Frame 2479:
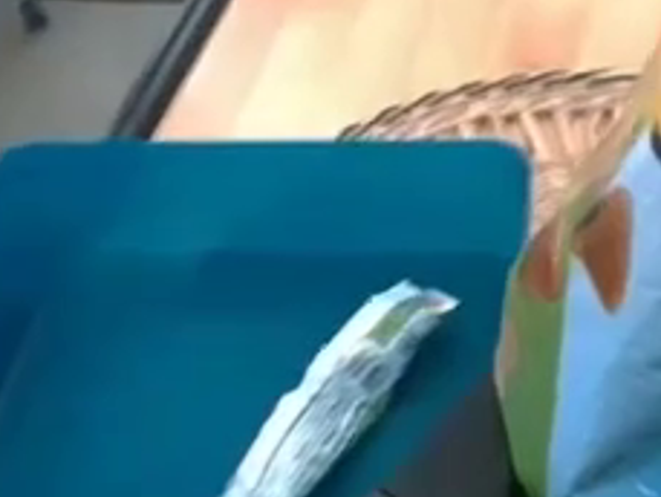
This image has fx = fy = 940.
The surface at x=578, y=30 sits 53.8 centimetres from the camera.
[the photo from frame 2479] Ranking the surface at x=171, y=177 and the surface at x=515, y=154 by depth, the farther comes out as the surface at x=171, y=177.
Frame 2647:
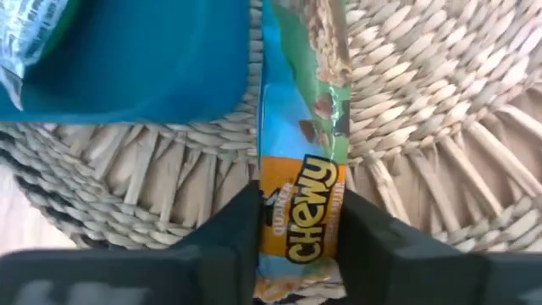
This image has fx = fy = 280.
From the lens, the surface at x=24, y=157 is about 12.7 centimetres away.
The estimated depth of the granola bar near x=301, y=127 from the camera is 8.1 centimetres.
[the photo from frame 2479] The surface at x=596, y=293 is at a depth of 6.3 centimetres.
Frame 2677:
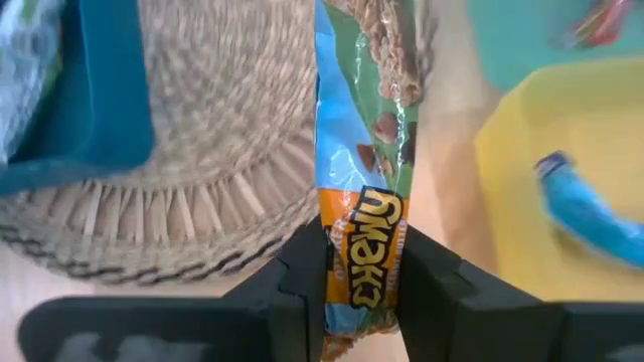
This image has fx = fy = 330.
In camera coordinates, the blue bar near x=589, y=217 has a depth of 17.4 centimetres.
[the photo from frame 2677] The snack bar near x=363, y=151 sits 8.0 centimetres from the camera.
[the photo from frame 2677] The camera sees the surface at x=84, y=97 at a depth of 22.4 centimetres.
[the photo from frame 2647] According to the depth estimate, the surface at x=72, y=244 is 12.5 centimetres from the camera.
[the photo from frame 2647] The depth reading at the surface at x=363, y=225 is 7.3 centimetres.
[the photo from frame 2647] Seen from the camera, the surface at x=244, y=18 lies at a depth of 10.9 centimetres.
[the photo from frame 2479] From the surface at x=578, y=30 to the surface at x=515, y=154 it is 18.5 centimetres.
